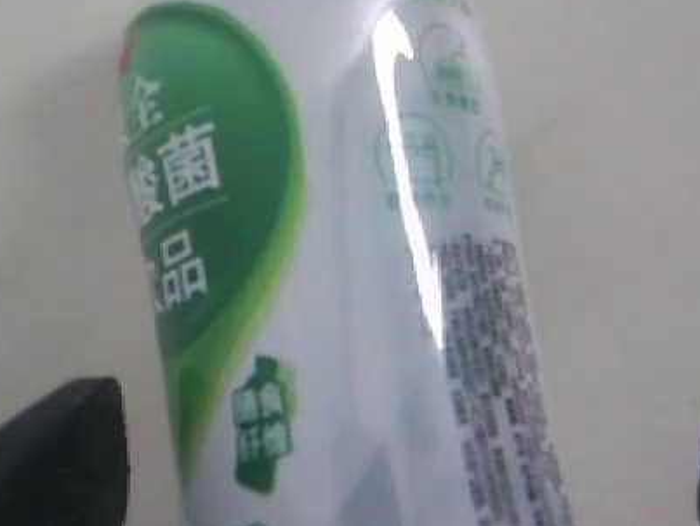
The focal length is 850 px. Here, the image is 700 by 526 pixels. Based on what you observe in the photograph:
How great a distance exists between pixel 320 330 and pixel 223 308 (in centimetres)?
1.3

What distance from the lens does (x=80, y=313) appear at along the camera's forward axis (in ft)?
0.590

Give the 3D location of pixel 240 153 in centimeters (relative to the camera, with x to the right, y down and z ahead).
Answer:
(-1.4, -1.5, 11.4)

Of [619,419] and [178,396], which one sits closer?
[178,396]

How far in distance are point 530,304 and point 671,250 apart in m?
0.030

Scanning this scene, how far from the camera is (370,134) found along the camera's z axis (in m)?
0.114

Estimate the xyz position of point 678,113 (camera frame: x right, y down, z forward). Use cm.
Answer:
(6.8, -3.1, 17.1)

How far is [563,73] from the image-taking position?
177 millimetres

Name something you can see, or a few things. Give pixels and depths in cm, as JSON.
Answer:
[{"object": "green-white label bottle", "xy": [332, 275], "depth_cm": 10.9}]

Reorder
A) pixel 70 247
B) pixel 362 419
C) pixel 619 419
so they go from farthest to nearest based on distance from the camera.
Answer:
pixel 70 247 → pixel 619 419 → pixel 362 419

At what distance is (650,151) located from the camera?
0.170 metres

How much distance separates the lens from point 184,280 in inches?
4.49

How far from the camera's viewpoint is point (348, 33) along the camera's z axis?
118mm

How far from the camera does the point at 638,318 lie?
0.163 meters

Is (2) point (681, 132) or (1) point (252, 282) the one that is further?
(2) point (681, 132)

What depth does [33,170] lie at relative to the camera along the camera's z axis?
18.9 cm

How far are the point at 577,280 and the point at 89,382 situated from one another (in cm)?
9.5

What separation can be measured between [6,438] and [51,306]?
8.5 centimetres
